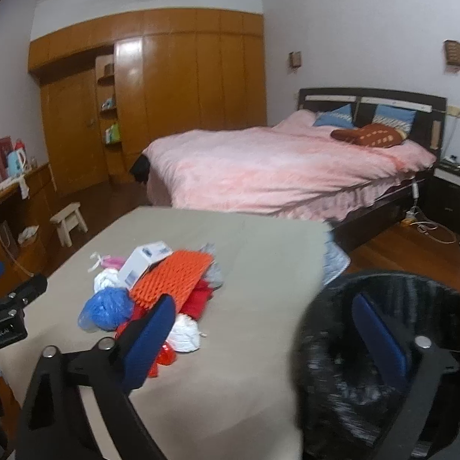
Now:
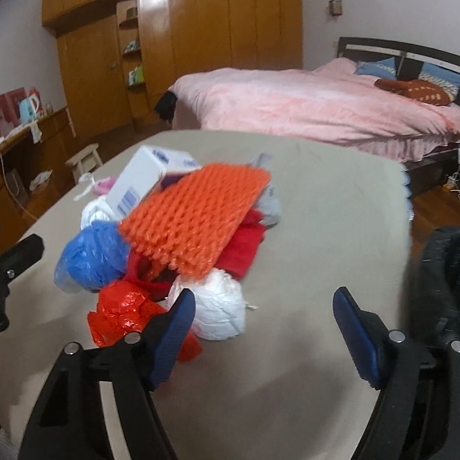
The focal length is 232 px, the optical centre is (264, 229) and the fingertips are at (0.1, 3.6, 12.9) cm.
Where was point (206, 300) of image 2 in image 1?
[176, 329]
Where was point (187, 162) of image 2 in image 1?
[162, 250]
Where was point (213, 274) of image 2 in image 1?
[179, 316]
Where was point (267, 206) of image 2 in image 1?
[212, 276]
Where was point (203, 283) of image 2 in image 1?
[175, 321]
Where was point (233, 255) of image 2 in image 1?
[191, 306]
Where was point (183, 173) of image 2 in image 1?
[161, 259]
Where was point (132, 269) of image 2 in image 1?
[137, 315]
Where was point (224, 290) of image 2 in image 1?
[186, 324]
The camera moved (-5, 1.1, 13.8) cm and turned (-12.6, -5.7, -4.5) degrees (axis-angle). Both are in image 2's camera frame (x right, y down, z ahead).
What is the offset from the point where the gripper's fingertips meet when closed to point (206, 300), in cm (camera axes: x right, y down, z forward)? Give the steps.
Match in image 1: (176, 329)
Lens distortion: too large to triangulate
Estimated depth: about 13.6 cm
Right of the camera: about -3.6 cm
Down from the camera: about 4.4 cm
From the fingertips = (right, down, depth) - fingertips = (-3.6, 4.4, 13.6) - (0.1, 3.6, 12.9) = (-3.7, 0.8, 0.7) cm
Would closing now pinch that exact spot? maybe
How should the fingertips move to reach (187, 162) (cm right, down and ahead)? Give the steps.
Match in image 1: (162, 250)
Lens distortion: too large to triangulate
Estimated depth: about 20.4 cm
Right of the camera: about -7.2 cm
Down from the camera: about -6.3 cm
From the fingertips = (right, down, depth) - fingertips = (-7.2, -6.3, 20.4) - (0.1, 3.6, 12.9) = (-7.3, -9.9, 7.5) cm
Would closing now pinch that exact spot? no
